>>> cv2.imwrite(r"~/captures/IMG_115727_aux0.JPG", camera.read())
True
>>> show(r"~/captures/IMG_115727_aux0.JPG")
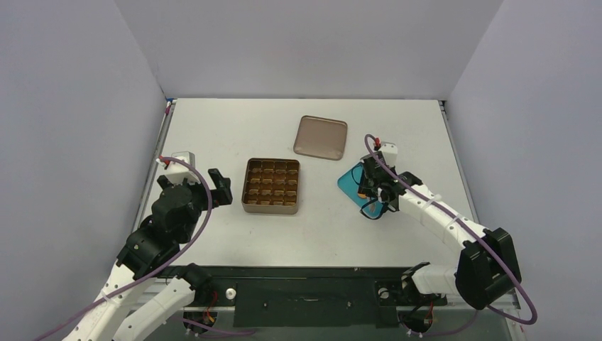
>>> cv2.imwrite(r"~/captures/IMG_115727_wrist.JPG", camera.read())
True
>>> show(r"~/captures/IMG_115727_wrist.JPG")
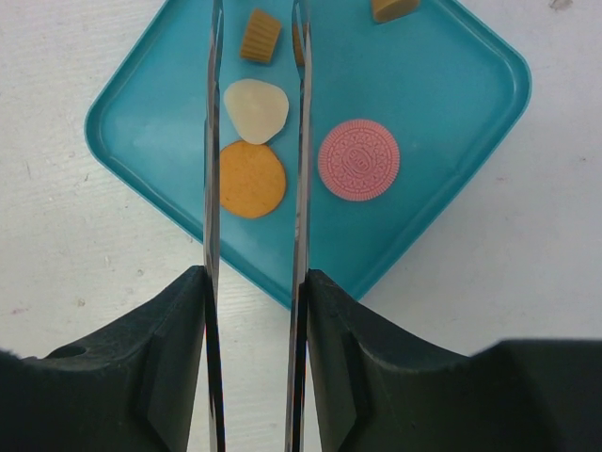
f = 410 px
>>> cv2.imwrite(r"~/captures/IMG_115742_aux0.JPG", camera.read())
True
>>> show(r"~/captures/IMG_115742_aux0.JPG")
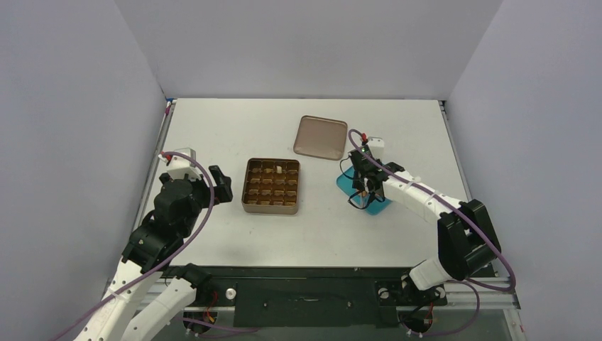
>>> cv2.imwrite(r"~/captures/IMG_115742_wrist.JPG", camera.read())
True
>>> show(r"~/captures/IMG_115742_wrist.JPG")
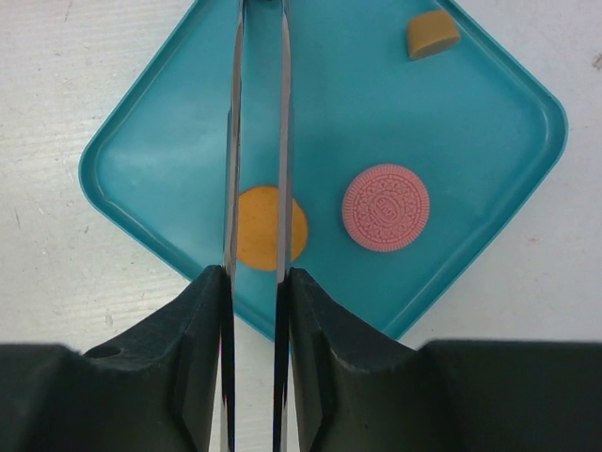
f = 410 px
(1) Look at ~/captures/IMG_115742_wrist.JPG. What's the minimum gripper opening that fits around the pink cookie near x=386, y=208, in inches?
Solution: 1.8
